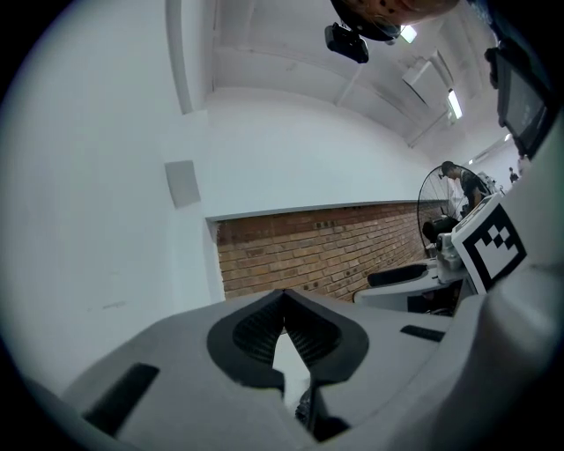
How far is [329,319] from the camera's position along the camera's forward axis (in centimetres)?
6.1

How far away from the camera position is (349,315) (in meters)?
0.063

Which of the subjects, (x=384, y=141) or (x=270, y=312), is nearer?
(x=270, y=312)

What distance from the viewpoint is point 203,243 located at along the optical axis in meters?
0.587

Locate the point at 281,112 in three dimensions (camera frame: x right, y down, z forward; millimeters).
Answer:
(-9, -1157, 1125)

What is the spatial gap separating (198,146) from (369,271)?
60.49 inches

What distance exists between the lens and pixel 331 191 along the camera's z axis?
3.083 ft

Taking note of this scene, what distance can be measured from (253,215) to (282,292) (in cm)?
72.8

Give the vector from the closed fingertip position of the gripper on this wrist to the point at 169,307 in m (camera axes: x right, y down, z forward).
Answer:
(-0.455, 0.278, 0.269)

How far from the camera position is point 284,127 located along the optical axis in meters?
1.043

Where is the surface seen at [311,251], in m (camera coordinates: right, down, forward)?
(0.207, 0.193, 0.925)

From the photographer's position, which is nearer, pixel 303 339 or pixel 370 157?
pixel 303 339

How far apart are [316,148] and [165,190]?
114.1 centimetres

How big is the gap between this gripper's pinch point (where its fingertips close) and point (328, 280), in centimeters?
91.2

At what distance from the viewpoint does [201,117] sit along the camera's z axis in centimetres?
65.0

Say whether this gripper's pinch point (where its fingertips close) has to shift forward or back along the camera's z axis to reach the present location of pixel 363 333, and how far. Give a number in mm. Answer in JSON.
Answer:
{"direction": "back", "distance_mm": 64}

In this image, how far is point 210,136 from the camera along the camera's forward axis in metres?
0.823

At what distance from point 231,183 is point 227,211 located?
0.186 meters

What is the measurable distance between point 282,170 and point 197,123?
25.18 inches

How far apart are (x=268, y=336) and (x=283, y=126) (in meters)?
1.374

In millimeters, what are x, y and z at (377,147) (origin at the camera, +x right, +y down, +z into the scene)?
(1311, -1065, 1447)

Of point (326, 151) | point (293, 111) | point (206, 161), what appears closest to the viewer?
point (206, 161)

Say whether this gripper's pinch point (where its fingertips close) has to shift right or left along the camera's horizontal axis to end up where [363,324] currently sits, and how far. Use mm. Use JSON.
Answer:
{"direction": "right", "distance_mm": 34}

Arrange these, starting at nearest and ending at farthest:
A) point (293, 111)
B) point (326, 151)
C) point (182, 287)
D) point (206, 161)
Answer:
1. point (182, 287)
2. point (206, 161)
3. point (326, 151)
4. point (293, 111)

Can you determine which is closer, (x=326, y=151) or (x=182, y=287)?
(x=182, y=287)

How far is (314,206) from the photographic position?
882 mm

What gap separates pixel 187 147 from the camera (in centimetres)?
54.9
